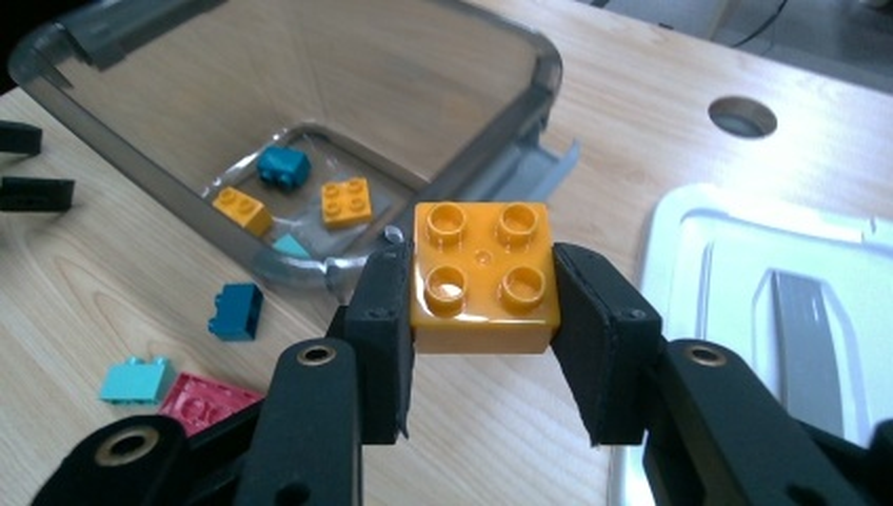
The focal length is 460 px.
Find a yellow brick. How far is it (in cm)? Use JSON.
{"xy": [243, 207], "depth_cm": 29.2}
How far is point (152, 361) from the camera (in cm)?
25.1
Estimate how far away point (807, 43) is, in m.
1.426
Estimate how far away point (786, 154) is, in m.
0.333
